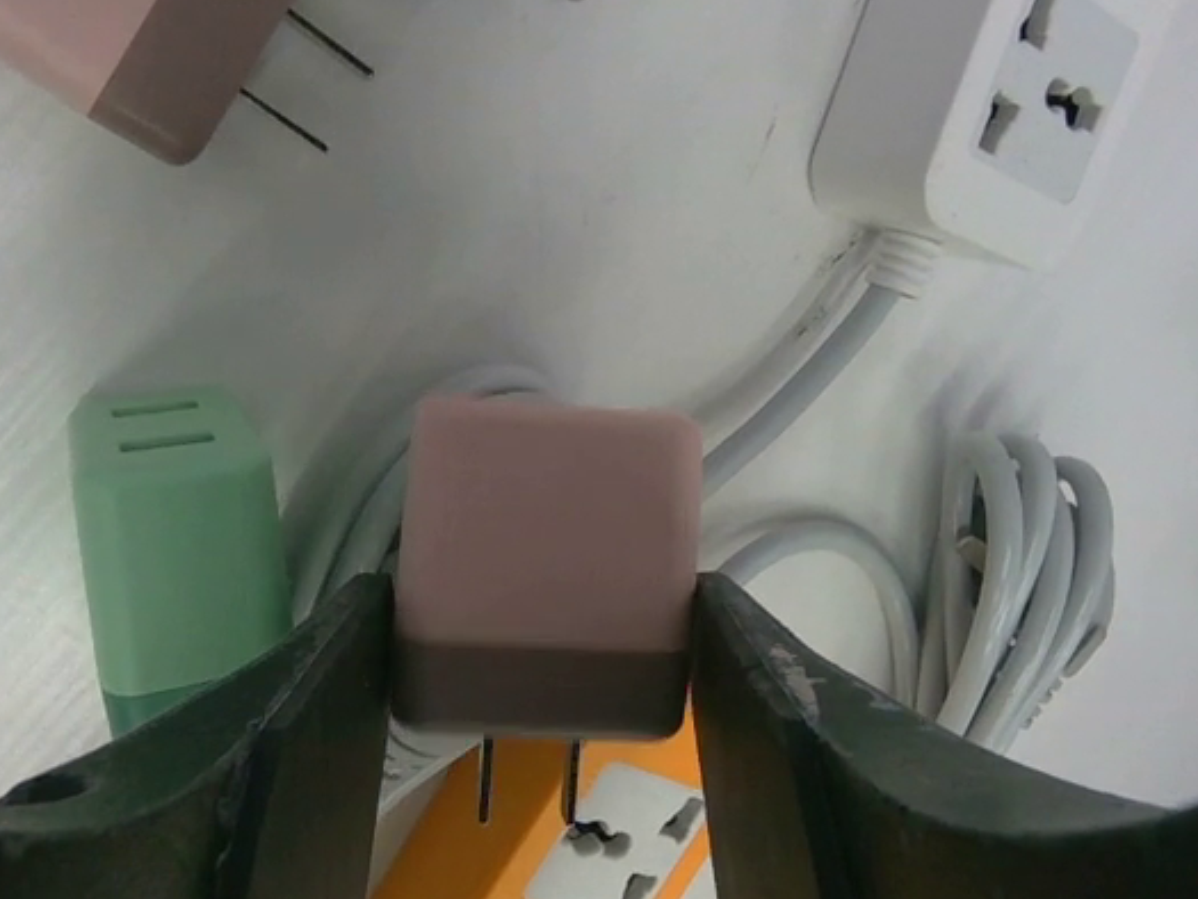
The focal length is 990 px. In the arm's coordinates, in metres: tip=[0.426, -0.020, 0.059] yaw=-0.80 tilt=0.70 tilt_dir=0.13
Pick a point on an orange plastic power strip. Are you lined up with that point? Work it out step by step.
Orange plastic power strip: at (585, 865)
Where the gripper would land if lowered vertically: (541, 592)
Error right in the image ≈ 0.018 m
Error up in the image ≈ -0.073 m
Image right, in the arm's axes = (cos(yaw), sin(yaw)) = (cos(-0.80), sin(-0.80)) = (0.697, -0.717)
Image up, in the arm's axes = (-sin(yaw), cos(yaw)) = (0.717, 0.697)
Move = error right × image right + error up × image up = 0.018 × (0.697, -0.717) + (-0.073) × (0.717, 0.697) = (-0.040, -0.064) m
Target = tip + move = (0.426, -0.020) + (-0.040, -0.064) = (0.386, -0.084) m
Distance to move = √((-0.040)² + (-0.064)²) = 0.075 m
Lined up (within 0.02 m)? 0.075 ≥ 0.02, so no
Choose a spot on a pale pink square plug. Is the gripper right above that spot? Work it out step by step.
Pale pink square plug: at (546, 523)
Where the gripper would land if lowered vertically: (541, 592)
Error right in the image ≈ -0.007 m
Error up in the image ≈ 0.019 m
Image right, in the arm's axes = (cos(yaw), sin(yaw)) = (cos(-0.80), sin(-0.80)) = (0.697, -0.717)
Image up, in the arm's axes = (-sin(yaw), cos(yaw)) = (0.717, 0.697)
Move = error right × image right + error up × image up = -0.007 × (0.697, -0.717) + 0.019 × (0.717, 0.697) = (0.009, 0.018) m
Target = tip + move = (0.426, -0.020) + (0.009, 0.018) = (0.435, -0.002) m
Distance to move = √(0.009² + 0.018²) = 0.02012 m
Lined up (within 0.02 m)? 0.02012 ≥ 0.02, so no
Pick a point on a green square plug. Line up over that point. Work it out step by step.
Green square plug: at (176, 544)
Where the gripper would land if lowered vertically: (541, 592)
Error right in the image ≈ -0.049 m
Error up in the image ≈ 0.016 m
Image right, in the arm's axes = (cos(yaw), sin(yaw)) = (cos(-0.80), sin(-0.80)) = (0.697, -0.717)
Image up, in the arm's axes = (-sin(yaw), cos(yaw)) = (0.717, 0.697)
Move = error right × image right + error up × image up = -0.049 × (0.697, -0.717) + 0.016 × (0.717, 0.697) = (-0.023, 0.046) m
Target = tip + move = (0.426, -0.020) + (-0.023, 0.046) = (0.403, 0.026) m
Distance to move = √((-0.023)² + 0.046²) = 0.051 m
Lined up already (within 0.02 m)? 0.051 ≥ 0.02, so no
